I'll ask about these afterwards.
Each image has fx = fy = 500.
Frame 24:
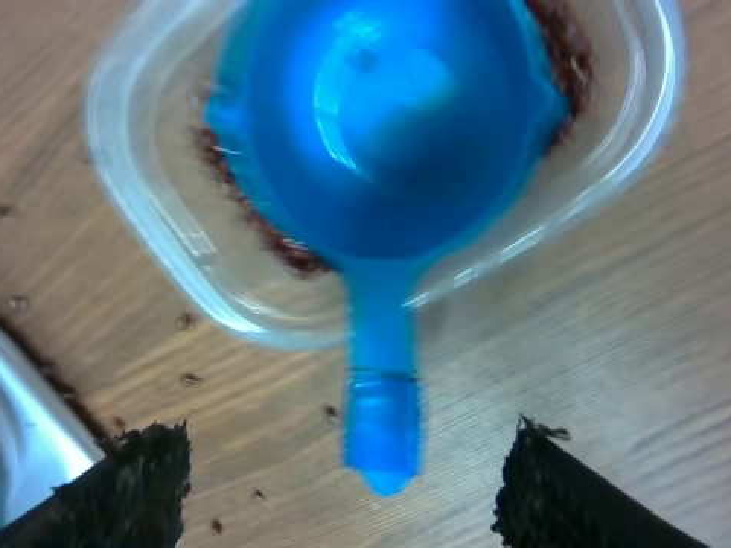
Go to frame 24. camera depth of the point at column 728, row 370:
9.1in
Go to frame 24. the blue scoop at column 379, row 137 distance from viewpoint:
7.1in
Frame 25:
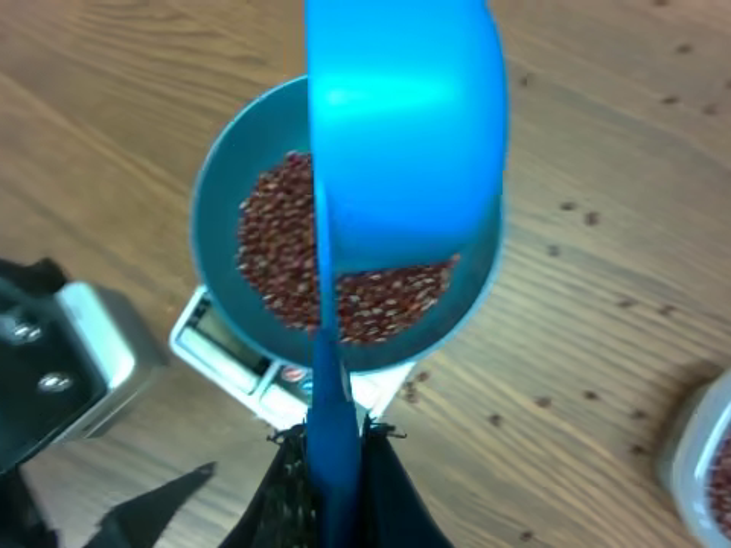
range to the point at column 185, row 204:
14.7in
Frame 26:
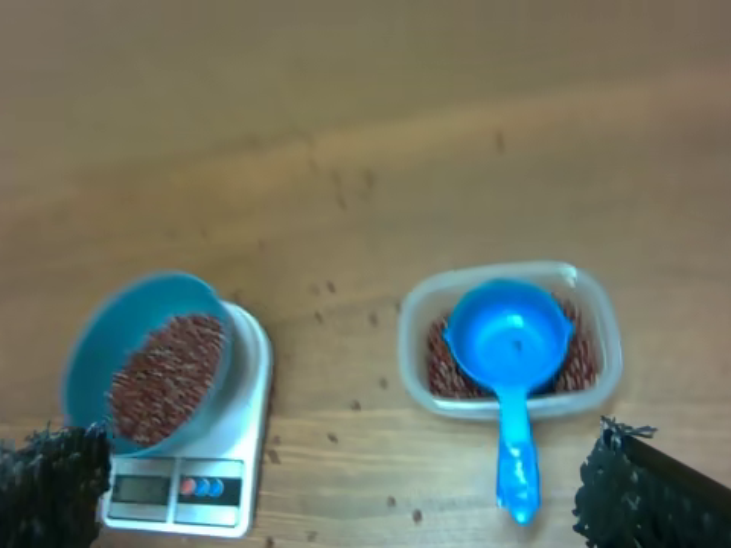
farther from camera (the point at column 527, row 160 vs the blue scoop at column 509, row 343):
the point at column 527, row 160
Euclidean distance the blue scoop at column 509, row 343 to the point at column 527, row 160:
9.0in
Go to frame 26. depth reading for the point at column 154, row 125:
26.0in
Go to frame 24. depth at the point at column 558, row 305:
8.9in
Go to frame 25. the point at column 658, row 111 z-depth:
14.3in
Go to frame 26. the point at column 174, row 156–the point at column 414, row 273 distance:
16.5in
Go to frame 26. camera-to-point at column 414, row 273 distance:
20.2in
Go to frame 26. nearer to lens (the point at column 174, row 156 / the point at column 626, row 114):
the point at column 626, row 114
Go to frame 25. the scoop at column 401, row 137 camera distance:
3.8in
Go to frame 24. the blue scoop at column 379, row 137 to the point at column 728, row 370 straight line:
7.6in
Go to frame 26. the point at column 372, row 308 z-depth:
19.9in
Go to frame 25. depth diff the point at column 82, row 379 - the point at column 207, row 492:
-7.6in
